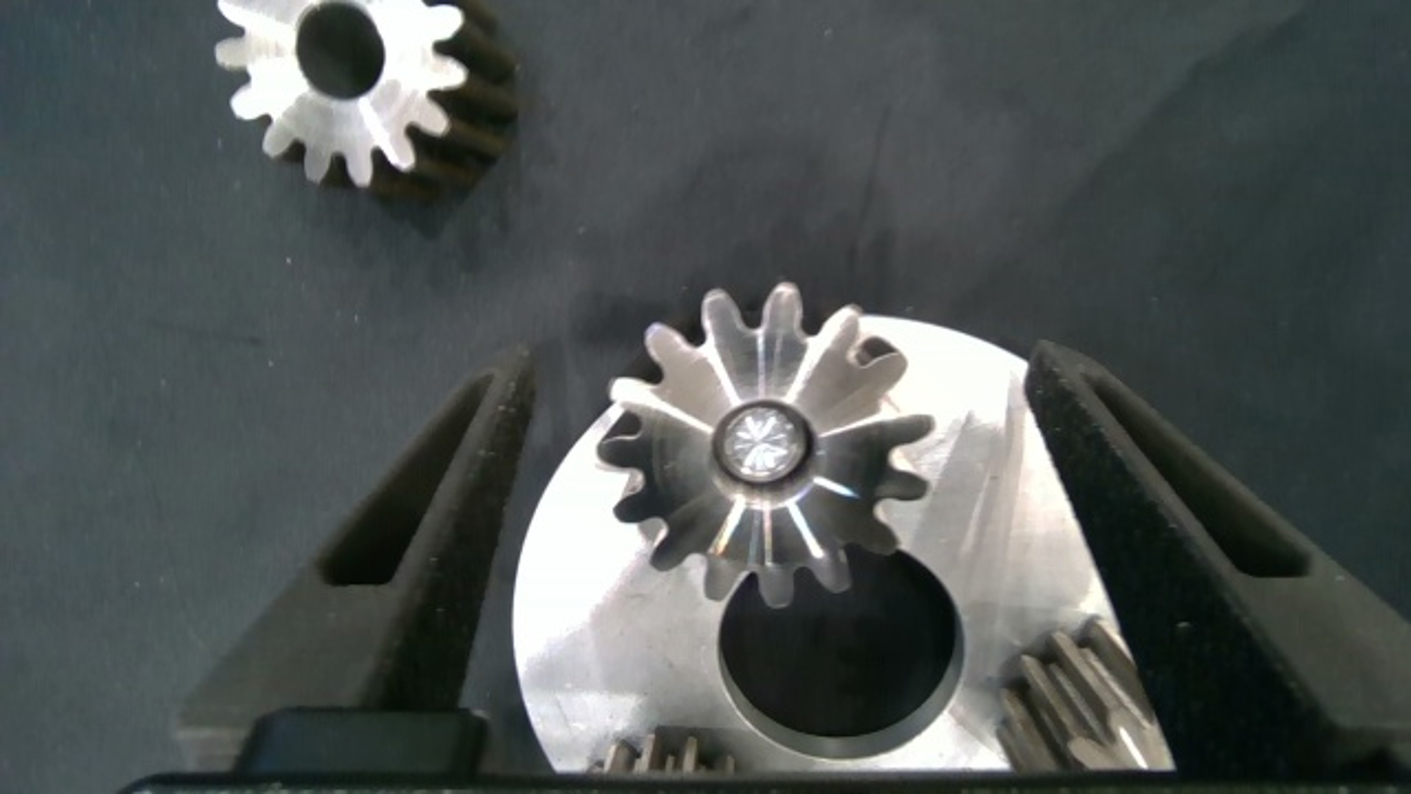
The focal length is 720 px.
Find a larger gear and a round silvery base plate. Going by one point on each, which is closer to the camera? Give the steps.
Larger gear: at (761, 462), depth ≈ 11.0 cm
Round silvery base plate: at (1002, 550), depth ≈ 13.8 cm
Comparison: 11.0 < 13.8
Closer to the camera: larger gear
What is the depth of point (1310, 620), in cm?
7.3
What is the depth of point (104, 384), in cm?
15.8
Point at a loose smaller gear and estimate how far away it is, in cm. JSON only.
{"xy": [356, 82], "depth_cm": 12.0}
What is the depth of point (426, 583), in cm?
7.9
